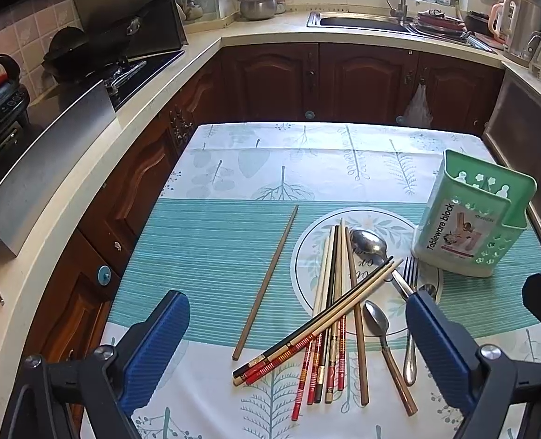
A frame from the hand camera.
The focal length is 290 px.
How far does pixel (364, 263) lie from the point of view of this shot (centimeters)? That's 34.9 cm.
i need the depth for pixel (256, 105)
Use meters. Roughly 1.044 m from the viewpoint.
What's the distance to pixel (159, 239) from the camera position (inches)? About 16.1 in from the camera.
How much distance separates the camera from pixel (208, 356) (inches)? About 11.5 in.
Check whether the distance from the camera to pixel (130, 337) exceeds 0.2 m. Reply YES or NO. NO
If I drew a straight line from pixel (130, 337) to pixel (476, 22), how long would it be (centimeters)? Just about 168.0 cm.
